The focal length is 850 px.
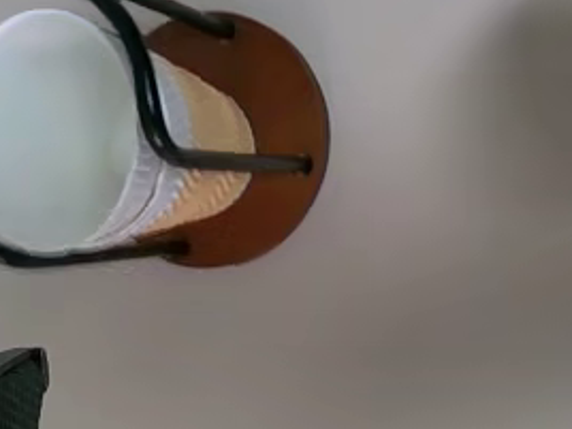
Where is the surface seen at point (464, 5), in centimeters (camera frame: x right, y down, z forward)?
(6.2, -7.3, 31.0)

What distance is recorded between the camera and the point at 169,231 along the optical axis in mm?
342

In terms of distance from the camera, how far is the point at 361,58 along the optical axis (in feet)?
1.057

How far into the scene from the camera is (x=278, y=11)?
332mm

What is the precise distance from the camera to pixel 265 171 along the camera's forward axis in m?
0.306

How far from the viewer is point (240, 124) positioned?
1.035ft

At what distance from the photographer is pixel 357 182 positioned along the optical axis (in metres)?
0.324

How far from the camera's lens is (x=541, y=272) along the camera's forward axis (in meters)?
0.301

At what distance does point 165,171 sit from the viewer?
0.819 ft

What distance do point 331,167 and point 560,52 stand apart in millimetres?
89

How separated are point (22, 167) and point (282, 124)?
0.103m

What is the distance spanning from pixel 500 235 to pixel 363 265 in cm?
5.1

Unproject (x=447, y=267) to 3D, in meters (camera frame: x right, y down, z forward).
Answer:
(0.059, 0.020, 0.313)

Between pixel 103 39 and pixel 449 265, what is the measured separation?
0.149 m

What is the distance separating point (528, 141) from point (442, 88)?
0.036 m

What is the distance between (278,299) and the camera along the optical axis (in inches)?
13.21

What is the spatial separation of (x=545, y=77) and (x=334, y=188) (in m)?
0.084

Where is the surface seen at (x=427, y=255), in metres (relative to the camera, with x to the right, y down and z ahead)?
(0.052, 0.015, 0.315)
